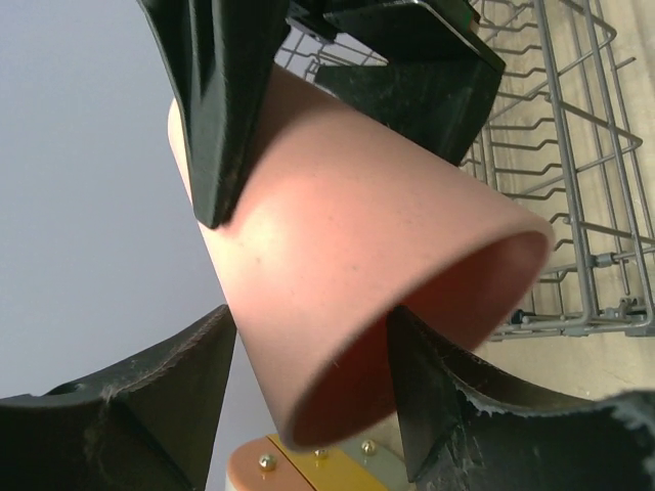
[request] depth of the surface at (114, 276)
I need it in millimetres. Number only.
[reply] 556
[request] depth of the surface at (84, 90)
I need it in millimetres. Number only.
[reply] 556
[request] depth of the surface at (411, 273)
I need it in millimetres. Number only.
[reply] 74
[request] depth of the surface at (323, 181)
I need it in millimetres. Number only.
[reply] 93
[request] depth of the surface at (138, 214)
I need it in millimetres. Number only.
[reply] 577
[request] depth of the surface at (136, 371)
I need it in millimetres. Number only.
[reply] 85
